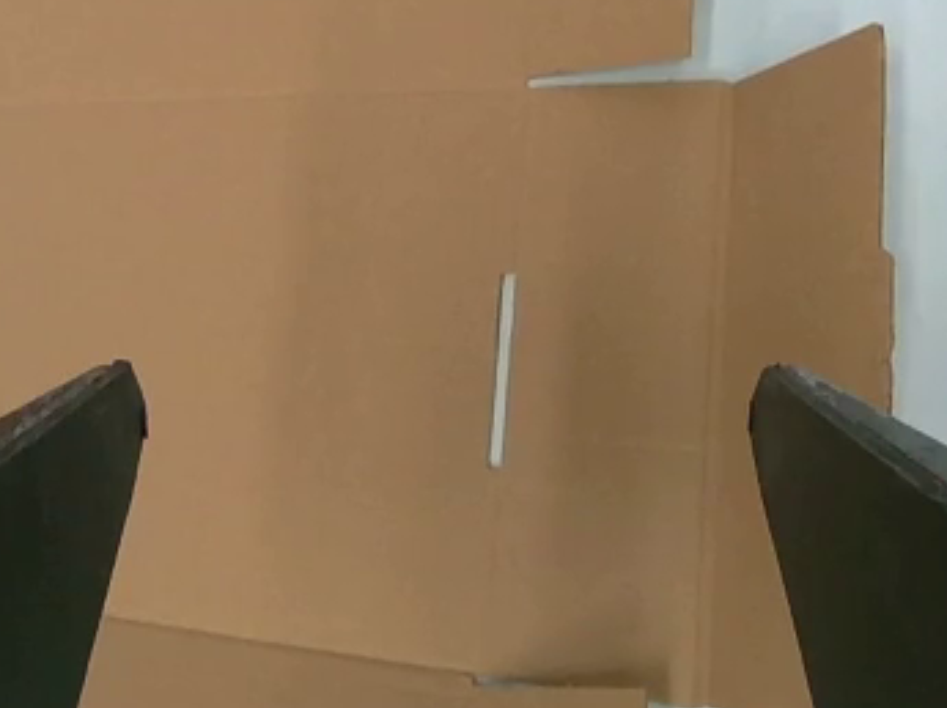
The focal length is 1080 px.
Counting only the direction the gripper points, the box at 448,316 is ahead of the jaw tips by 121 millimetres.
